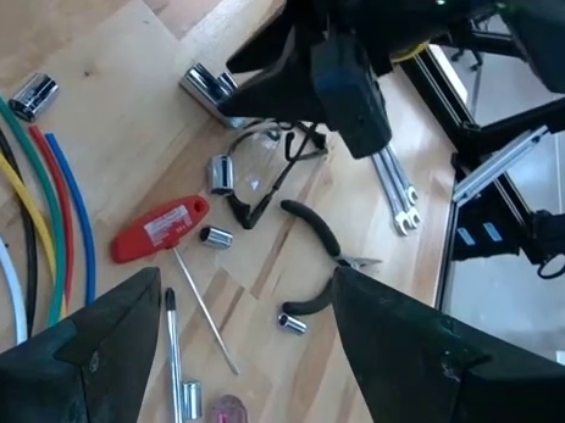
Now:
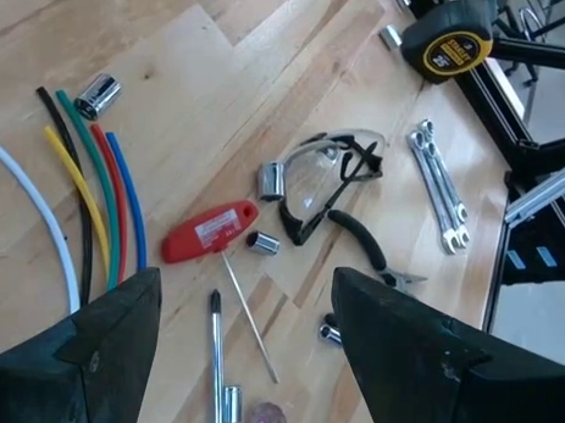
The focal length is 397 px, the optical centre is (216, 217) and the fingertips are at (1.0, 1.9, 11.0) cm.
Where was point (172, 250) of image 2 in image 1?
[122, 250]
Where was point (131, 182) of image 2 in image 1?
[75, 184]
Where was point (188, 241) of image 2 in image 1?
[138, 240]
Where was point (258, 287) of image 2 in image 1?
[213, 281]
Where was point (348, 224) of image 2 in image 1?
[302, 213]
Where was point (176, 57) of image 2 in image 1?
[117, 53]
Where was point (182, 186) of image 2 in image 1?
[129, 185]
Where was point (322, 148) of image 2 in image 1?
[265, 130]
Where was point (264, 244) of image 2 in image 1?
[217, 238]
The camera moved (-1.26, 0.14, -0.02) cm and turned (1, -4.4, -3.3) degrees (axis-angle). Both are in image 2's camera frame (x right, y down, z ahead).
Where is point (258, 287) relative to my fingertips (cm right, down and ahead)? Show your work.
In image 1: (213, 281)
Lens distortion: small
Corrected for the turn = (213, 281) rotated by (-1, 4.4, 3.3) degrees = (240, 289)
Disparity in x = 240 − 258 = -18 px
Pixels from centre = 240 − 216 = 24 px
Depth = (focal length × move right − pixels from centre × move ahead) ÷ disparity = (397 × (-1.26) − 24 × (-0.02)) ÷ (-18) = (-500.22 − (-0.48)) ÷ (-18) = -499.74 ÷ (-18) = 27.8 cm
Right of the camera = (x − centre x) × depth ÷ focal length = (258 − 216) × 27.8 ÷ 397 = 2.9 cm
Down from the camera = (y − centre y) × depth ÷ focal length = (287 − 217) × 27.8 ÷ 397 = 4.9 cm
Offset = (right, down, depth) − fingertips = (2.9, 4.9, 27.8) − (1.0, 1.9, 11.0) = (1.9, 3.0, 16.8) cm
Is that point where the fingertips would close? no
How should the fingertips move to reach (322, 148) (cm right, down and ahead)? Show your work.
In image 1: (265, 130)
Lens distortion: small, but there's too little parallax to triangulate reliably
Estimated depth ≈ 35.0 cm
Right of the camera = (x − centre x) × depth ÷ focal length = (322 − 216) × 35.0 ÷ 397 = 9.3 cm
Down from the camera = (y − centre y) × depth ÷ focal length = (148 − 217) × 35.0 ÷ 397 = -6.1 cm
Offset = (right, down, depth) − fingertips = (9.3, -6.1, 35.0) − (1.0, 1.9, 11.0) = (8.3, -8.0, 24.0) cm
Is that point where the fingertips would close? no
